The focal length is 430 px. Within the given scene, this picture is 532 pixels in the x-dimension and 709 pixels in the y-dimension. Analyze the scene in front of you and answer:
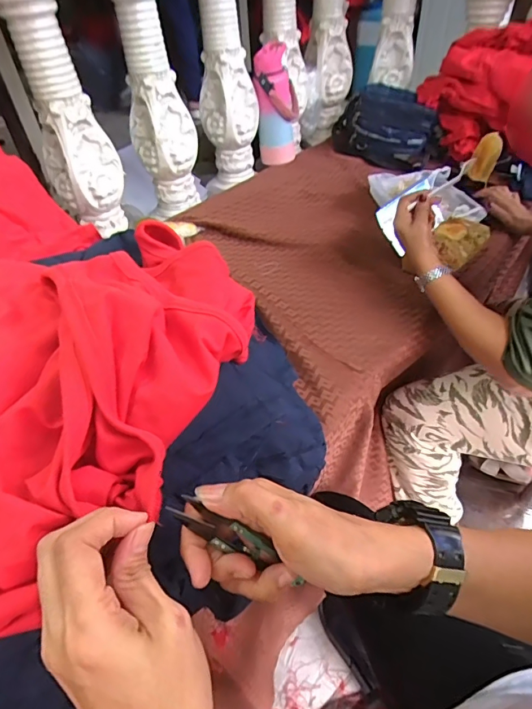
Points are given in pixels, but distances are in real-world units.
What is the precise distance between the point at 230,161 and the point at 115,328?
93.7 centimetres

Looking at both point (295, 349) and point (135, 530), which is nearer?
point (135, 530)

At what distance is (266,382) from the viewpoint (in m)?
0.451

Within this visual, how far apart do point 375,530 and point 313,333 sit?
0.502 metres

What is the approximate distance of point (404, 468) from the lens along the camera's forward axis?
2.901 ft

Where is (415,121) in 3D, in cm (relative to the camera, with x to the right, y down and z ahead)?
(37.2, -57.8, 107.1)

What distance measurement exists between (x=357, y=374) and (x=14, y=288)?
0.464 meters

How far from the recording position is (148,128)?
922 mm

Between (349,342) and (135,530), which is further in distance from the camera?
(349,342)

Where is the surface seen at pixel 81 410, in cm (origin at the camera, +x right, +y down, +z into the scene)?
(-11.7, 3.5, 27.4)

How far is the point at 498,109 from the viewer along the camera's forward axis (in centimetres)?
105.2

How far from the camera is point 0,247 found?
60.3 cm

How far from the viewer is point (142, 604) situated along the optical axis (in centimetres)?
22.8

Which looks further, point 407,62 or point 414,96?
point 407,62

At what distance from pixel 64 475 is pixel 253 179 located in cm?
103.8

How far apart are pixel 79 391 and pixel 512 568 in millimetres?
306

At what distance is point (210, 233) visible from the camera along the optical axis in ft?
3.165

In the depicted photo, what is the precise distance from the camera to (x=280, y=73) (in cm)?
102.2

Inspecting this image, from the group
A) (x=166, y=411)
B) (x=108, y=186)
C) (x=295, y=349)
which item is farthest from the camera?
(x=108, y=186)

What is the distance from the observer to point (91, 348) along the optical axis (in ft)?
0.947

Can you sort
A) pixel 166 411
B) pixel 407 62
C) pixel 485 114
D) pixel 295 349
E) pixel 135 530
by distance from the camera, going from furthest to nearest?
pixel 407 62, pixel 485 114, pixel 295 349, pixel 166 411, pixel 135 530

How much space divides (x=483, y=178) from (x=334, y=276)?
0.292 metres

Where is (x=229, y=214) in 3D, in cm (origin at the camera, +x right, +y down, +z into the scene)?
(-8.7, -32.7, 101.1)
